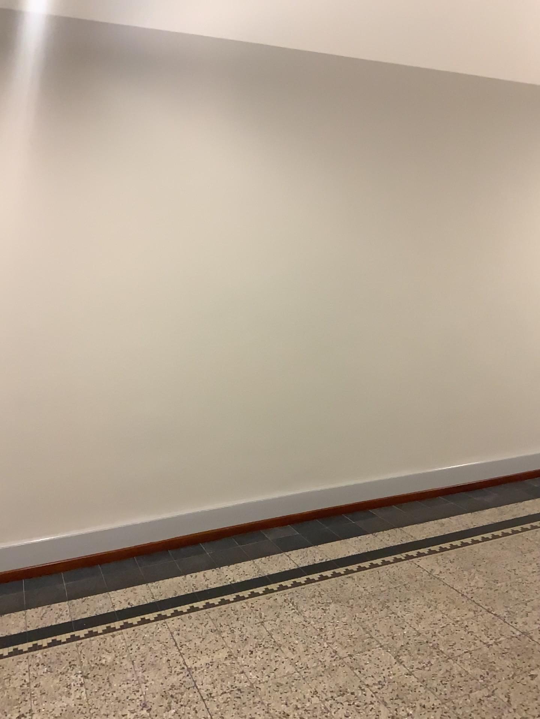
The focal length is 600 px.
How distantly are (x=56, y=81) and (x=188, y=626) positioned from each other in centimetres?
283

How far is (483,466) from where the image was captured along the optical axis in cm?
455

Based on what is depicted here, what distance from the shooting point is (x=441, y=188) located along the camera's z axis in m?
4.24

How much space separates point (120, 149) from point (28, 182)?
1.76ft

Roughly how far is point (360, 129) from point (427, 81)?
0.66 metres

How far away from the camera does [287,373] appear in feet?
12.8

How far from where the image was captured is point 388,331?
4156mm

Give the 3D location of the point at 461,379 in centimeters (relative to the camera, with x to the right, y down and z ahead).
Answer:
(143, 20, 444)

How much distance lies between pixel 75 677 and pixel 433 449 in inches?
113

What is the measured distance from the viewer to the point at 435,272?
4281mm

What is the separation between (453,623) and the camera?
2.72 meters

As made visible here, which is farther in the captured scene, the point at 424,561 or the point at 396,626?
the point at 424,561

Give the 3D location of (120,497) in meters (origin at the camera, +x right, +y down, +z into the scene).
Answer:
(-0.87, 0.86, 3.52)

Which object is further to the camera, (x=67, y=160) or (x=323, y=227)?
(x=323, y=227)

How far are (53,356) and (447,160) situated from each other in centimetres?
296

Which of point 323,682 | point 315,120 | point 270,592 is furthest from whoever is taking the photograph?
point 315,120

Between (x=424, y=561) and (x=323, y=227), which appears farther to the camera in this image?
(x=323, y=227)

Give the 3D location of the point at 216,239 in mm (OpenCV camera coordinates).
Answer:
(-316, -683, 3623)

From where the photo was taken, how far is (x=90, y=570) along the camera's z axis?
3.31m

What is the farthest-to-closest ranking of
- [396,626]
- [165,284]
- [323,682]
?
[165,284], [396,626], [323,682]

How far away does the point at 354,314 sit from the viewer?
159 inches

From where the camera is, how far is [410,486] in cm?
431

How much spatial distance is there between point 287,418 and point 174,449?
76 cm
